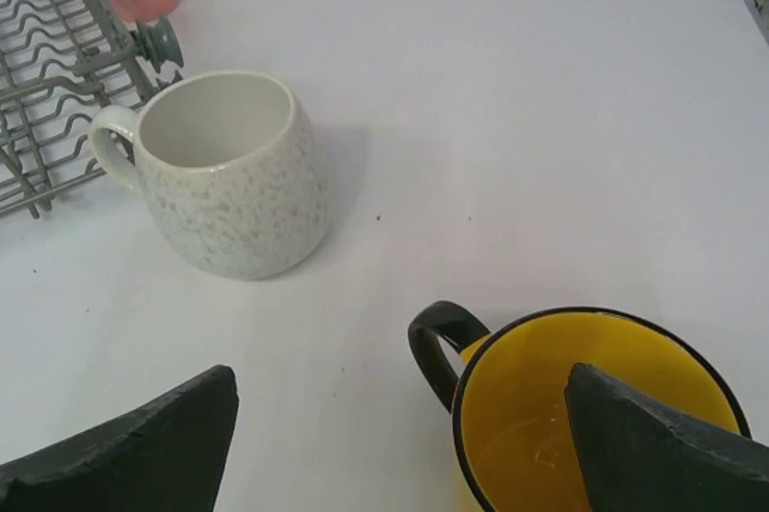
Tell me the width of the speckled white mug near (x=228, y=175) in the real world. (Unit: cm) 8.6 cm
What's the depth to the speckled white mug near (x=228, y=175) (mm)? 240 mm
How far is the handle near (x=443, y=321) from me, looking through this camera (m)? 0.198 m
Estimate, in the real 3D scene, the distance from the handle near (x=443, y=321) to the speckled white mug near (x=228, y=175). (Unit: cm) 11.9 cm
